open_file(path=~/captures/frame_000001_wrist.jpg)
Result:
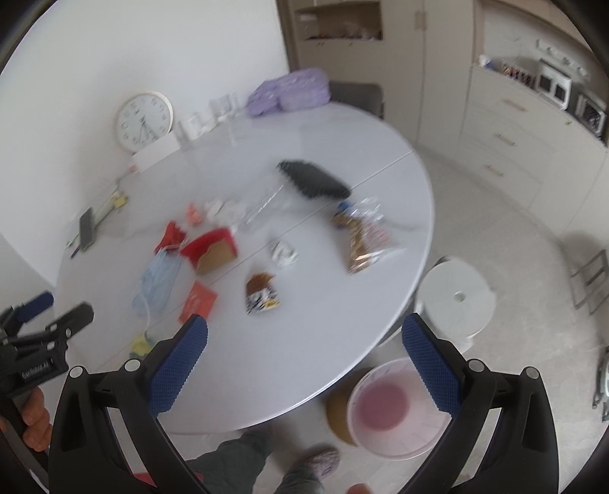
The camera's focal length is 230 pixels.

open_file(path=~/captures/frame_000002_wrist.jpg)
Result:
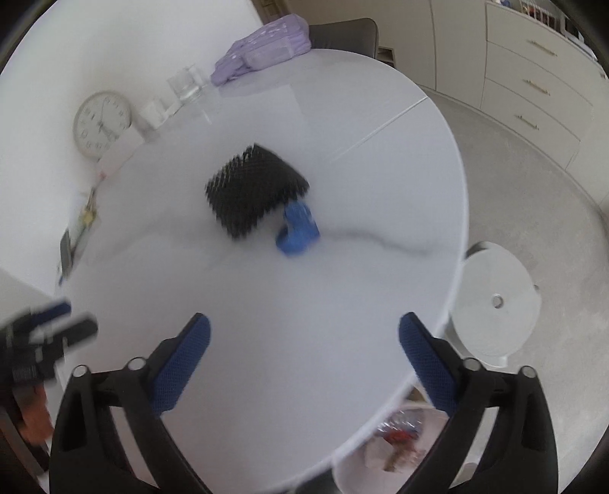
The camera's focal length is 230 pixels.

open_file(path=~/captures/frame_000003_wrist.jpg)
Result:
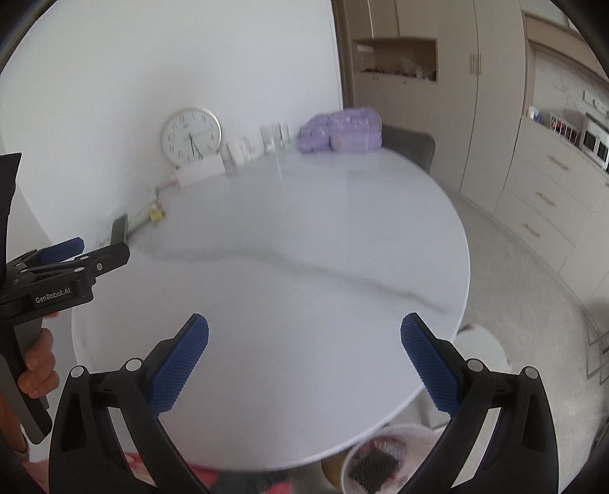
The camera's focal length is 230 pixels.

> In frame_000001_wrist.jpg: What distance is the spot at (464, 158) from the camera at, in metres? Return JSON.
{"value_m": 1.527}
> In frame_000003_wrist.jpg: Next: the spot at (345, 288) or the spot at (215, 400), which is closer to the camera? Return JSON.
{"value": "spot at (215, 400)"}
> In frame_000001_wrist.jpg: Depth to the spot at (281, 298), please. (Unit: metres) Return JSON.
{"value_m": 0.348}
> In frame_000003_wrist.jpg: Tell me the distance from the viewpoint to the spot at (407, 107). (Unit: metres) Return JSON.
{"value_m": 1.833}
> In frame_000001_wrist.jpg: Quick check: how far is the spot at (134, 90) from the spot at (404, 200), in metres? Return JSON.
{"value_m": 0.984}
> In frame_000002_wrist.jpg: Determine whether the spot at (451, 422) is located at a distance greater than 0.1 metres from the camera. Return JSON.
{"value": false}
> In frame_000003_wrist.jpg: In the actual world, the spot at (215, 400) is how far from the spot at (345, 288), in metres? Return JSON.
{"value_m": 0.285}
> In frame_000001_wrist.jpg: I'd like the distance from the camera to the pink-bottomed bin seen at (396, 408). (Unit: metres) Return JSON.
{"value_m": 0.550}
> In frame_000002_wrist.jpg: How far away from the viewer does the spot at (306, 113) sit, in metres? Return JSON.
{"value_m": 0.351}
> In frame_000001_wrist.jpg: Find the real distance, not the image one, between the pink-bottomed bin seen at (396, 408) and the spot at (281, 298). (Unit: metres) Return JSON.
{"value_m": 0.551}
